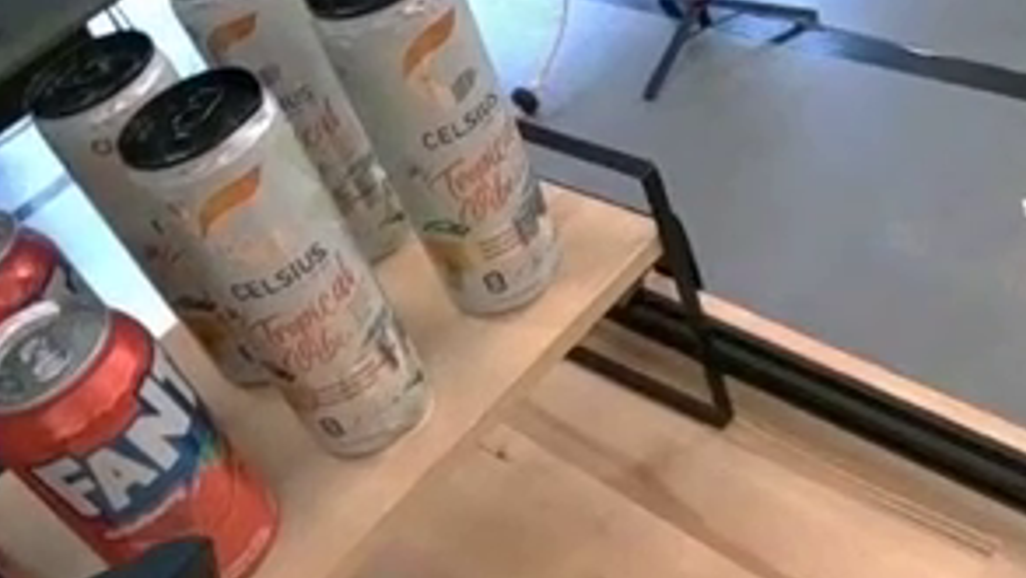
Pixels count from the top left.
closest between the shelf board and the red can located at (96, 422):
red can
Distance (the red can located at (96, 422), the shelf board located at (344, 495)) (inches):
5
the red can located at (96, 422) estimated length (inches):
5
